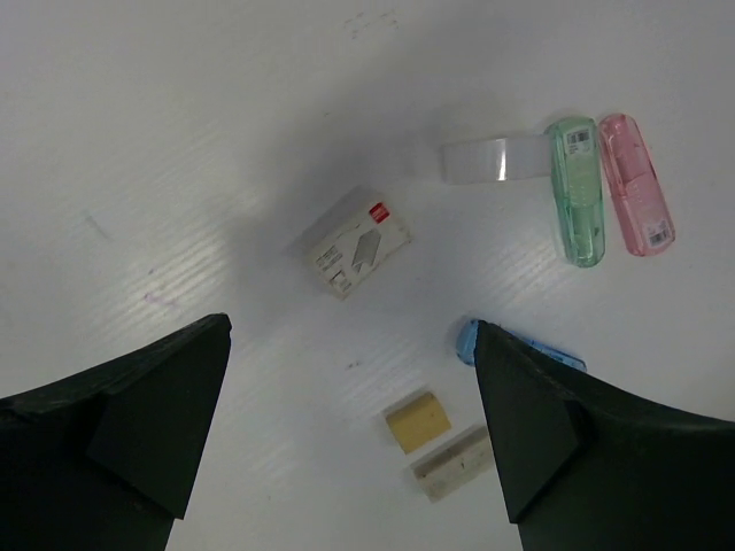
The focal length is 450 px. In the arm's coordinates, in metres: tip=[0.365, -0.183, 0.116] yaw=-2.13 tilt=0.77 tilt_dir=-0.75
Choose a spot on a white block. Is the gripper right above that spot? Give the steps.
White block: at (351, 243)
Spot straight below the gripper: (326, 291)
Gap right in the picture ~ 0.013 m
Gap up in the picture ~ 0.025 m
Picture right, in the arm's axes = (cos(yaw), sin(yaw)) = (cos(-2.13), sin(-2.13)) = (-0.531, -0.848)
Picture up, in the arm's axes = (-sin(yaw), cos(yaw)) = (0.848, -0.531)
Move = gap right * picture right + gap up * picture up = 0.013 * (-0.531, -0.848) + 0.025 * (0.848, -0.531) = (0.014, -0.024) m
Target = tip + move = (0.365, -0.183) + (0.014, -0.024) = (0.379, -0.207) m
Length of the move = sqrt(0.014**2 + (-0.024)**2) = 0.028 m
Lined up (within 0.02 m)? 0.028 >= 0.02, so no
